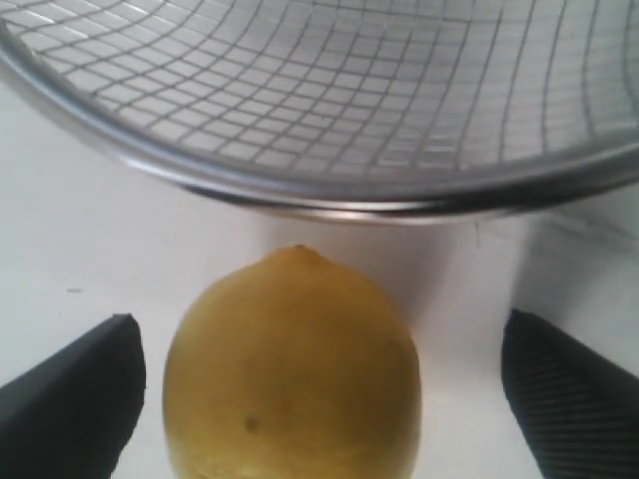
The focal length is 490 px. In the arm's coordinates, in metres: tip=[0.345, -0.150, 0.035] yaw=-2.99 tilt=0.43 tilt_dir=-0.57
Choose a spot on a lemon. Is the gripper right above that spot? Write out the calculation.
Lemon: pixel (292, 370)
Going straight down, the gripper lands at: (324, 348)
Offset right in the picture ≈ 0.003 m
Offset up in the picture ≈ 0.006 m, ignoring height (the point only appears below the landing spot because of the viewpoint)
Picture right, in the arm's axes = (cos(yaw), sin(yaw)) = (cos(-2.99), sin(-2.99)) = (-0.989, -0.151)
Picture up, in the arm's axes = (-sin(yaw), cos(yaw)) = (0.151, -0.989)
Move = offset right · picture right + offset up · picture up = 0.003 · (-0.989, -0.151) + 0.006 · (0.151, -0.989) = (-0.002, -0.006) m
Goal = tip + move = (0.345, -0.150) + (-0.002, -0.006) = (0.343, -0.156) m
Distance to move = √((-0.002)² + (-0.006)²) = 0.006 m
Lined up (within 0.02 m)? 0.006 < 0.02, so yes
